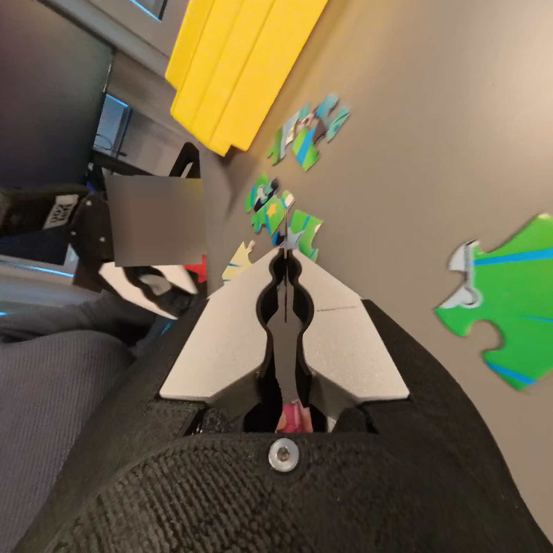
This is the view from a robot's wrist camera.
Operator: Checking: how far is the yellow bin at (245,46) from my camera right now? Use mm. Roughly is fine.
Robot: about 273 millimeters
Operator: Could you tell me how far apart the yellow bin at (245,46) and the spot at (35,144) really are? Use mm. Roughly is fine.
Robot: about 1698 millimeters
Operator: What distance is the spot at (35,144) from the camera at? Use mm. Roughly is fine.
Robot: about 1388 millimeters
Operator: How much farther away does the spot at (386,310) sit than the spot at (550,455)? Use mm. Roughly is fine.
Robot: about 61 millimeters
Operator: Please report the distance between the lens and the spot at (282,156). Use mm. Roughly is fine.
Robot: about 280 millimeters
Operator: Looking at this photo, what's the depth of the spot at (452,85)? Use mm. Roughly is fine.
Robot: about 146 millimeters
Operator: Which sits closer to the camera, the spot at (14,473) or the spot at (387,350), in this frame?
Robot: the spot at (387,350)
